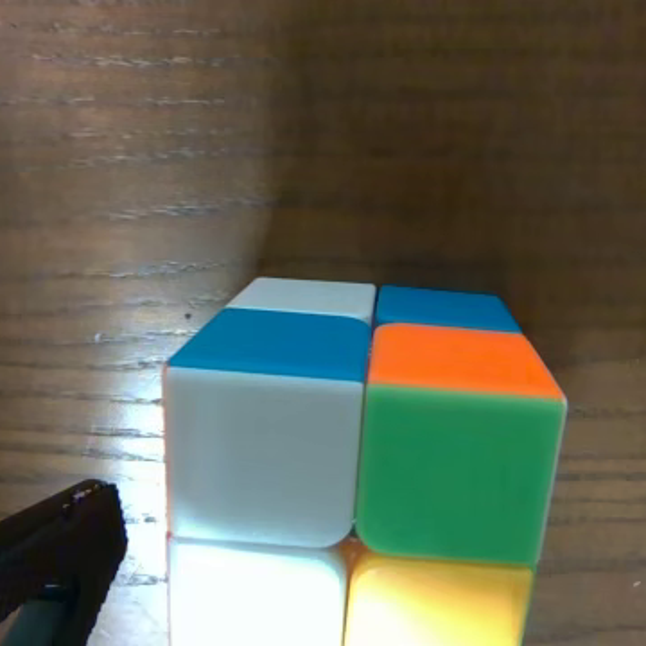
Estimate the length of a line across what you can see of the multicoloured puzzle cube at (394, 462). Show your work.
Real size ≈ 4.9 cm
Edge pixels: (167, 462), (555, 462)
Apparent size = 555 − 167 = 388 px
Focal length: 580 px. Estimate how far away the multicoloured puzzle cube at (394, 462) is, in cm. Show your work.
Distance = focal length × real size ÷ apparent size = 580 × 4.9 ÷ 388 = 7.3 cm
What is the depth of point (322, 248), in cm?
11.7
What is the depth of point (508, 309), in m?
0.119
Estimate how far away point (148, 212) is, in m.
0.115
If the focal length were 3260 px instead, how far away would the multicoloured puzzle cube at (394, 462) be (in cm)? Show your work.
Distance = focal length × real size ÷ apparent size = 3260 × 4.9 ÷ 388 = 41.2 cm
